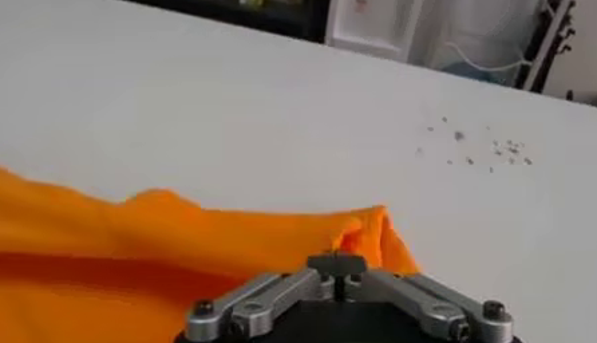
Q: Depth check: which is nearer the camera, the point at (76, 314) or the point at (560, 40)?
A: the point at (76, 314)
Q: Depth-wise, the point at (121, 145) or the point at (8, 42): which comes first?
A: the point at (121, 145)
Q: How far from the point at (430, 125) is the point at (350, 56)? No need to be exact. Spell it out.
A: seventeen centimetres
Q: Which is further off, the point at (350, 56) or the point at (430, 125)?
A: the point at (350, 56)
Q: What distance separates the point at (351, 26) from the camera? No need to be exact. Spell it out.
A: one hundred forty-eight centimetres
Q: dist the point at (560, 40) to the point at (8, 42)? No need to be exact. Spell it out.
A: one hundred sixty-five centimetres
